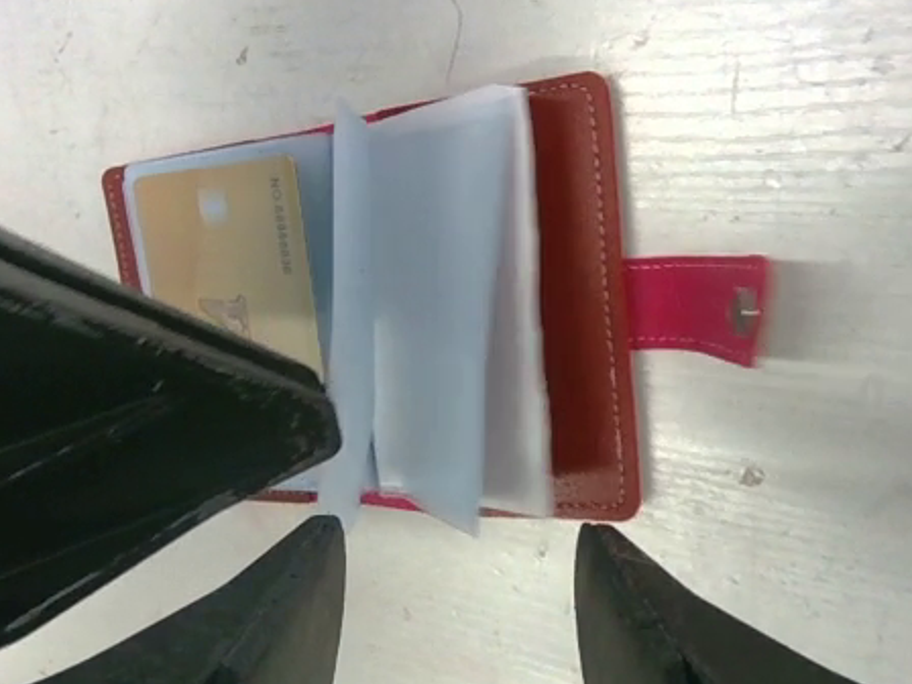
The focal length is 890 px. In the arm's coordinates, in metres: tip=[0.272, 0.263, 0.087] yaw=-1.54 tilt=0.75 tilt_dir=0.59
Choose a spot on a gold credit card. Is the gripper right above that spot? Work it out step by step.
Gold credit card: at (218, 214)
Spot straight below the gripper: (601, 429)
Offset right in the picture ≈ -0.106 m
Offset up in the picture ≈ 0.051 m
Picture right, in the arm's axes = (cos(yaw), sin(yaw)) = (cos(-1.54), sin(-1.54)) = (0.031, -1.000)
Picture up, in the arm's axes = (-sin(yaw), cos(yaw)) = (1.000, 0.031)
Move = offset right * picture right + offset up * picture up = -0.106 * (0.031, -1.000) + 0.051 * (1.000, 0.031) = (0.048, 0.108) m
New position = tip + move = (0.272, 0.263) + (0.048, 0.108) = (0.320, 0.371) m
Length of the move = sqrt(0.048^2 + 0.108^2) = 0.118 m
Lined up (within 0.02 m)? 0.118 >= 0.02, so no
